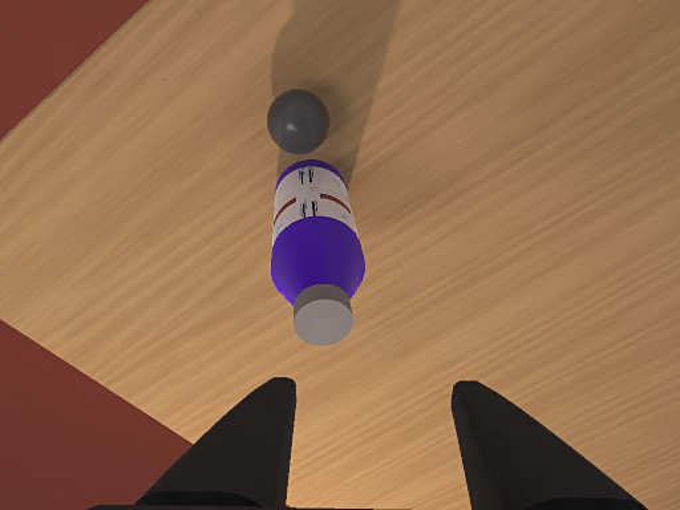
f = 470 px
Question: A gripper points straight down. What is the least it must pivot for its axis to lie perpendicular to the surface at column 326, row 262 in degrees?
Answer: about 65°

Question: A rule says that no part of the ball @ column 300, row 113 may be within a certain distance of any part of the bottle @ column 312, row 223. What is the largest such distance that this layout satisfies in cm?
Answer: about 1.3 cm

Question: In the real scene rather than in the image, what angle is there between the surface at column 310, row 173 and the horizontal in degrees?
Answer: about 90°

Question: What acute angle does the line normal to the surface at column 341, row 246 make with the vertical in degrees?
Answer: about 65°

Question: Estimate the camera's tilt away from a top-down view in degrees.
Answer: about 32°

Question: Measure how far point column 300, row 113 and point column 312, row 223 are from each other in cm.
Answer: about 7.8 cm

